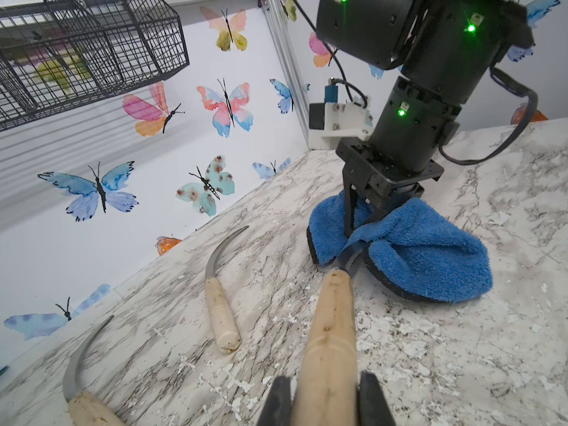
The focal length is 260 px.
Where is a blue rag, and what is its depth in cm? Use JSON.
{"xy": [422, 251], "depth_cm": 24.2}
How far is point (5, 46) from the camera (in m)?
0.383
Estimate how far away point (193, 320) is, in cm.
33.2
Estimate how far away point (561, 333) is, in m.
0.182
